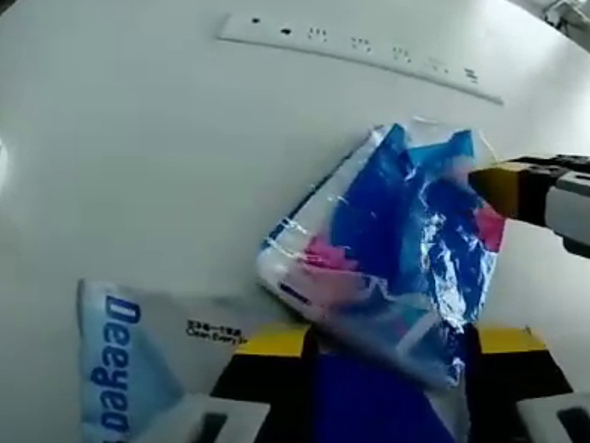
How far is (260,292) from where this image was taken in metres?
0.135

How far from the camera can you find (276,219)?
6.46 inches

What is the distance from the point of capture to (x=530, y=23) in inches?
20.09

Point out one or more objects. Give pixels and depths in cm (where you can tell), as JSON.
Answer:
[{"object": "Deeyeo pack", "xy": [134, 371]}, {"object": "blue packet", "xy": [389, 244], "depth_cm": 13.8}]

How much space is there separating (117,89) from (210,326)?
18.0cm

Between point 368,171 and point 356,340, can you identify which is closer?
point 356,340

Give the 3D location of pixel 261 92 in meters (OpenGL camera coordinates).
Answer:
(-0.026, 0.088, -0.209)

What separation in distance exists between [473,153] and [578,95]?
44.2 centimetres

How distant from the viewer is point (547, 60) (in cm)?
38.6

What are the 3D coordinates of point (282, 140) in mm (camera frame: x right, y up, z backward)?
(-8, 49, -191)

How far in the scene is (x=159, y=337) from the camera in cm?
11.7

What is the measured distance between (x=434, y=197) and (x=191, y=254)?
0.126 metres

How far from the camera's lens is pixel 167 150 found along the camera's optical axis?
175 millimetres

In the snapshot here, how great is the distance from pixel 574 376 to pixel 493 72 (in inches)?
13.27

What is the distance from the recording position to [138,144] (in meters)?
0.174

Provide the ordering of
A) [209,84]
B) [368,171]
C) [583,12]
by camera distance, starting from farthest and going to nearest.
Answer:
[583,12]
[209,84]
[368,171]

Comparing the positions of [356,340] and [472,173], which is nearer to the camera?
[356,340]

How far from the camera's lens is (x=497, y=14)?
0.451 metres
